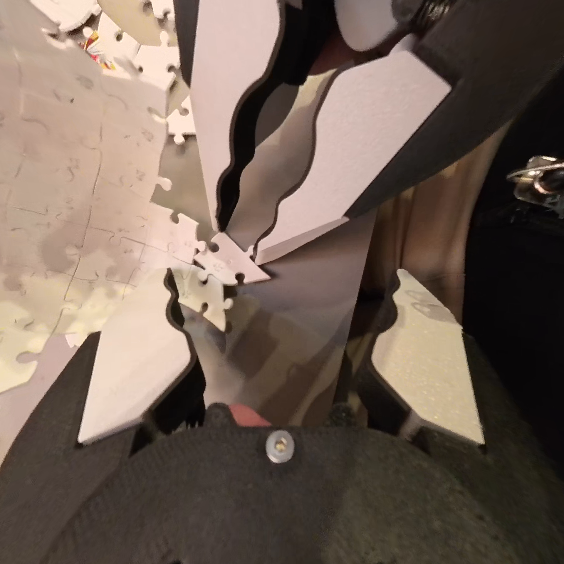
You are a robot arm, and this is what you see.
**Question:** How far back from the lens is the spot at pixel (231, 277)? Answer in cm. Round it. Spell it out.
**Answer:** thirteen centimetres

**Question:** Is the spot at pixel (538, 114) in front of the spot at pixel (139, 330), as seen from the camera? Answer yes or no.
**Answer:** no

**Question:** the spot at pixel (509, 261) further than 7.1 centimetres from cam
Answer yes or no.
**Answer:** yes

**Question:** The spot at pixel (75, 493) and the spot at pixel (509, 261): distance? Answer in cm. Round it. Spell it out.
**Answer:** seventeen centimetres

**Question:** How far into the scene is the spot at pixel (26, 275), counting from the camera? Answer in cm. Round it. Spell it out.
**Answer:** ten centimetres

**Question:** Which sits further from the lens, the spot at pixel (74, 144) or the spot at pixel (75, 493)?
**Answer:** the spot at pixel (74, 144)

